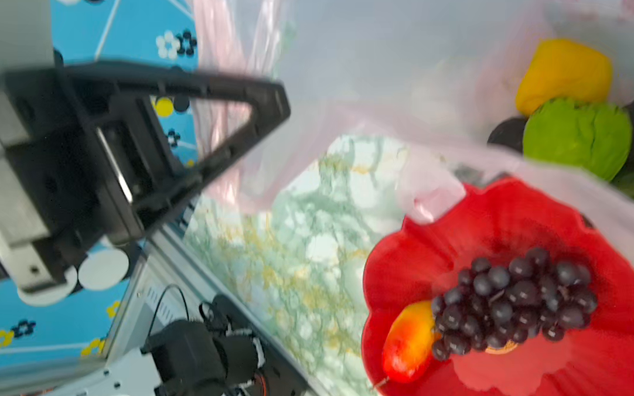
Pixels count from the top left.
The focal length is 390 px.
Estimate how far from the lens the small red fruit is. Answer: It's about 14.5 inches away.
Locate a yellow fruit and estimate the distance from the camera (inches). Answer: (562, 74), 12.3 inches
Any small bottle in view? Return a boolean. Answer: False
